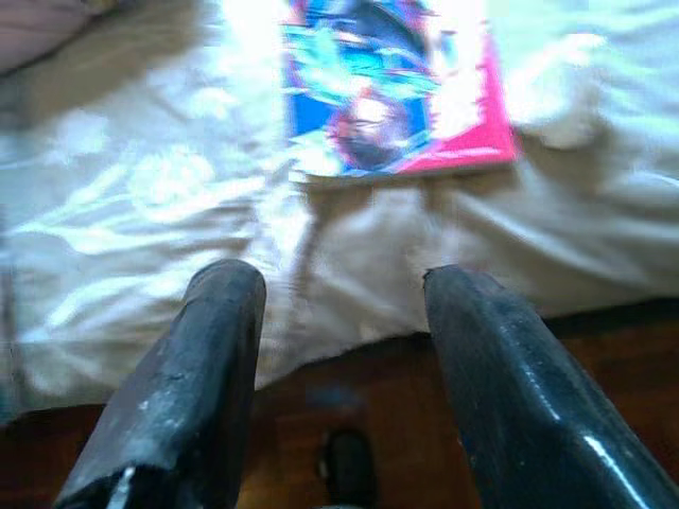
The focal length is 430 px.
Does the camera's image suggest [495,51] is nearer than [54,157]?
Yes

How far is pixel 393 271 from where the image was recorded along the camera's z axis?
0.31 meters

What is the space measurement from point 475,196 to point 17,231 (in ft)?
1.17

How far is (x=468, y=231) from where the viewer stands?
30.2cm

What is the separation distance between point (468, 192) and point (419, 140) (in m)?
0.05

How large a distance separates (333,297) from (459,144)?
0.456ft

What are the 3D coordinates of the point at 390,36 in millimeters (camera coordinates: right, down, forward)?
(37, -156, 315)

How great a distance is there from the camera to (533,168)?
0.29 metres

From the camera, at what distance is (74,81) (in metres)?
0.36

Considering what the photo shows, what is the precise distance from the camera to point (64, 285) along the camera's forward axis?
33.5 centimetres

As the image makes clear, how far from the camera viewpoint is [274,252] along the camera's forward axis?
31.4cm

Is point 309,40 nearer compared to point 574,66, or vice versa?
point 574,66

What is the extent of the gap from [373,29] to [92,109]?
0.784 ft

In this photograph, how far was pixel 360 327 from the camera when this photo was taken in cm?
32.4

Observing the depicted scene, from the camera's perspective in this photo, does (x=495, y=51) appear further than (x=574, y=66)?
Yes

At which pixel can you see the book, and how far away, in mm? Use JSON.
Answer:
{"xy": [388, 90], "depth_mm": 307}

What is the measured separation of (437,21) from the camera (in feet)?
1.03

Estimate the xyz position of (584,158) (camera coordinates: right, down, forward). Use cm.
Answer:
(16.6, -6.1, 29.2)
